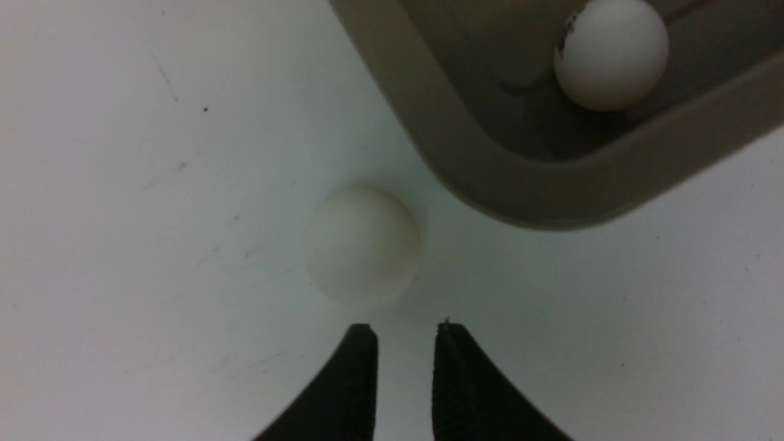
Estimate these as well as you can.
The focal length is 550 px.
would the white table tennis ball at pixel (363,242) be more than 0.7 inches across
yes
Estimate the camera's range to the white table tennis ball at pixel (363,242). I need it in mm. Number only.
206
